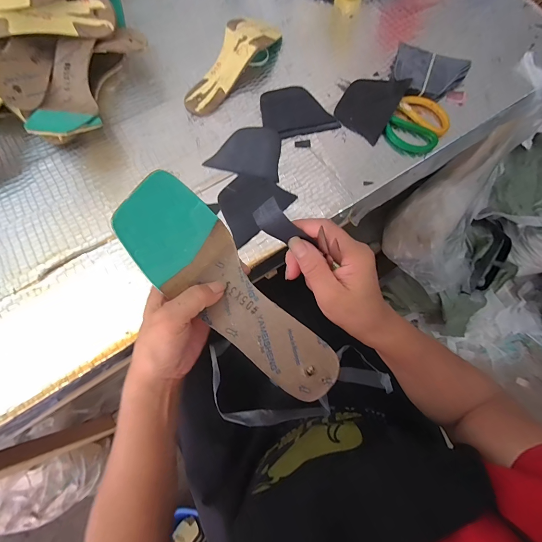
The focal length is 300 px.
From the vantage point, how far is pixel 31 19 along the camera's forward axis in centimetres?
42.8

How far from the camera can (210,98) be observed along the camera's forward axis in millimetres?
497

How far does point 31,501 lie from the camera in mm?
791

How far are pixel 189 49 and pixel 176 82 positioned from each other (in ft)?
0.280

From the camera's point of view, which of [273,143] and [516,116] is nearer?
[273,143]

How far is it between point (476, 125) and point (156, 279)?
556 mm

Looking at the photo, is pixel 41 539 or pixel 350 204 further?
pixel 41 539

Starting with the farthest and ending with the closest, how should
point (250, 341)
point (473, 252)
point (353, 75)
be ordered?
point (473, 252) → point (353, 75) → point (250, 341)

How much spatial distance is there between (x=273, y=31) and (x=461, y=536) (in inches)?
27.28

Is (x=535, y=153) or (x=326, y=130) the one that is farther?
(x=535, y=153)

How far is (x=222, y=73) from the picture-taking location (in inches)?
19.62

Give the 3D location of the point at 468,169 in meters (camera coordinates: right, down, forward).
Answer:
(0.424, -0.217, 0.649)

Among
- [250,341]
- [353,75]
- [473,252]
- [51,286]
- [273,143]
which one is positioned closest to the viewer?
[250,341]

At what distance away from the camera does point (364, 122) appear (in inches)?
19.18

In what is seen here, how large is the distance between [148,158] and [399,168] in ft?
1.285

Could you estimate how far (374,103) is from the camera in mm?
488

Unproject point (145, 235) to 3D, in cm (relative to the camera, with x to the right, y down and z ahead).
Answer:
(-10.2, -2.9, 24.7)

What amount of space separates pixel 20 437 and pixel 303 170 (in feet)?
3.065

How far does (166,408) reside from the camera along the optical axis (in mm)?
289

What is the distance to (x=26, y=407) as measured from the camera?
36.4 centimetres

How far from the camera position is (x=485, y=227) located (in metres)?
0.968

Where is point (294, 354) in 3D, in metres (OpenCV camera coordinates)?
(0.021, 0.076, 0.275)

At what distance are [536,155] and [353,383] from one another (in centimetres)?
81.7
